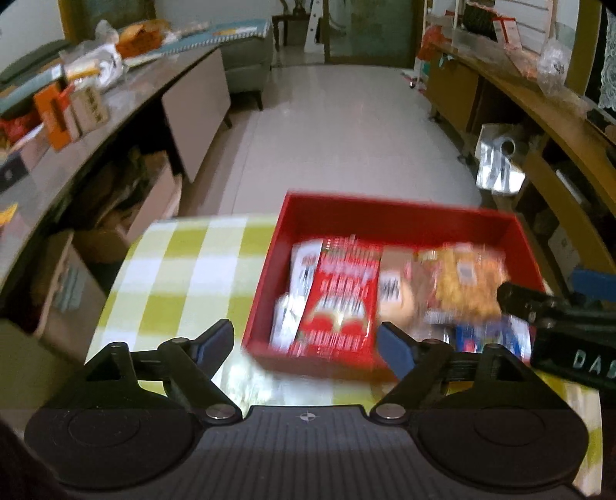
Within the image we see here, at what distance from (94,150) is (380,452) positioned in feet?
1.581

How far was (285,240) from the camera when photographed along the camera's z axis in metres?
0.301

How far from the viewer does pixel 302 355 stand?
19.7 centimetres

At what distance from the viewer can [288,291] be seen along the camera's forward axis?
0.304 metres

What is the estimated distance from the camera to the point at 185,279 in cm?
32.9

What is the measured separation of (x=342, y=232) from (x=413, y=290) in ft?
0.397

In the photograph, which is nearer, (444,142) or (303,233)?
(303,233)

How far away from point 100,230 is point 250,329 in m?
0.425

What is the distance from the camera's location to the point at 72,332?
0.323 metres

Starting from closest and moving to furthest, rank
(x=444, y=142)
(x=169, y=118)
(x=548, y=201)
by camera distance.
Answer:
(x=548, y=201)
(x=169, y=118)
(x=444, y=142)

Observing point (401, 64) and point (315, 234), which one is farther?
point (401, 64)

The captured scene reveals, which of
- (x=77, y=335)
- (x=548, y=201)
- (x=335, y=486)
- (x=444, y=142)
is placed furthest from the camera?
(x=444, y=142)

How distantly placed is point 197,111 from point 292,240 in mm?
658

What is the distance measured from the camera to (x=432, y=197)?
814 mm

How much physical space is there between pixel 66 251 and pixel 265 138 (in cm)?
88.9

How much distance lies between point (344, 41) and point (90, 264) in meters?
2.256

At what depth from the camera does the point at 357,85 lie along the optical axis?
1.453 metres

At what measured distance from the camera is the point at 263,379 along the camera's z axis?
0.253 meters

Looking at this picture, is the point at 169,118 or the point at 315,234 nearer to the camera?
the point at 315,234

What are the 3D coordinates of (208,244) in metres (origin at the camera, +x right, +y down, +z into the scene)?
(-0.130, -0.021, 0.363)

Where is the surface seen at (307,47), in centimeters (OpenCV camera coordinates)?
(-0.3, -191.6, 206.9)

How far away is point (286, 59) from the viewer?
1985 millimetres

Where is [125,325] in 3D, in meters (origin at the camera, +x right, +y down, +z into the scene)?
(-0.217, 0.078, 0.289)
